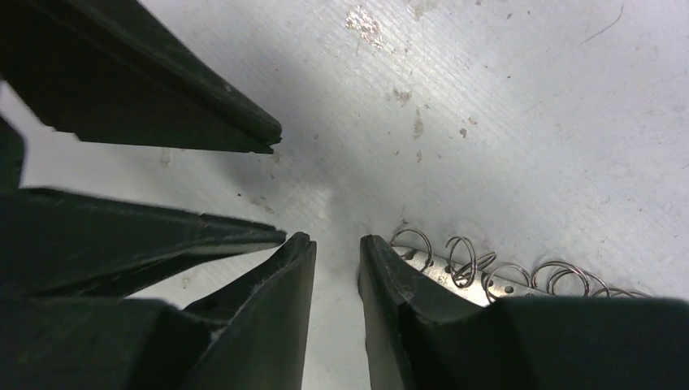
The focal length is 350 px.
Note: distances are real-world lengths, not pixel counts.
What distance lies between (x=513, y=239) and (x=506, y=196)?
0.071ft

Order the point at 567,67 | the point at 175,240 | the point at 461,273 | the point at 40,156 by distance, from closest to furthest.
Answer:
the point at 175,240, the point at 567,67, the point at 461,273, the point at 40,156

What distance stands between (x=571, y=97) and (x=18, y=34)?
186 millimetres

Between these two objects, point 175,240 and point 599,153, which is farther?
point 599,153

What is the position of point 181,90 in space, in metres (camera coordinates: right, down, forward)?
(-0.044, -0.029, 0.097)

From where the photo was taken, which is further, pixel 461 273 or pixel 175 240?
pixel 461 273

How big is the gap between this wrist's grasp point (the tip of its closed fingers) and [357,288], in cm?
5.0

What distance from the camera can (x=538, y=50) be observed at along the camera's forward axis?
0.149 metres

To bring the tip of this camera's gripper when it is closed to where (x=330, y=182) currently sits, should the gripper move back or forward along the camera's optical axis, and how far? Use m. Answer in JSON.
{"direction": "forward", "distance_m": 0.028}

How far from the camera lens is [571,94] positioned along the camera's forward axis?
151 millimetres

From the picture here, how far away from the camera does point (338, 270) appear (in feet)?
0.612

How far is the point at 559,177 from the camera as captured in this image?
0.521 feet

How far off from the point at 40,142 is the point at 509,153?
253mm

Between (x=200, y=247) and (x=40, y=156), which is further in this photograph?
(x=40, y=156)

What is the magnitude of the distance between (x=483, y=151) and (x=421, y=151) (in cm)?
2.8

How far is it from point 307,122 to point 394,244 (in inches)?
2.95

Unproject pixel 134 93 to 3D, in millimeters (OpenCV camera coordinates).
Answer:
(-57, -28, 96)

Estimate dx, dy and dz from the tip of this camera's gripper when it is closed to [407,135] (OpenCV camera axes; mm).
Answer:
(34, -46, 16)

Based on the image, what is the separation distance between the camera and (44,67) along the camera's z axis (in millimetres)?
85

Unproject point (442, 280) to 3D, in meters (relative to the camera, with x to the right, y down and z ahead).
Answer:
(0.051, 0.044, 0.178)

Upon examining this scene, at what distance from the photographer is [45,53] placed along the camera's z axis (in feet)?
0.265

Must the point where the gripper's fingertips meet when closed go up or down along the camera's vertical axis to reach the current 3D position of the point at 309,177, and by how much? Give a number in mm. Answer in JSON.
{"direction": "up", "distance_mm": 27}

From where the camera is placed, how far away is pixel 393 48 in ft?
0.521

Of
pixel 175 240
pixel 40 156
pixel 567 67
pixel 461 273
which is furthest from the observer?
pixel 40 156

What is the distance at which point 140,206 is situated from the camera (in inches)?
3.04

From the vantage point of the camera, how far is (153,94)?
0.097 meters

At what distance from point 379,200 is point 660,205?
12.5 cm
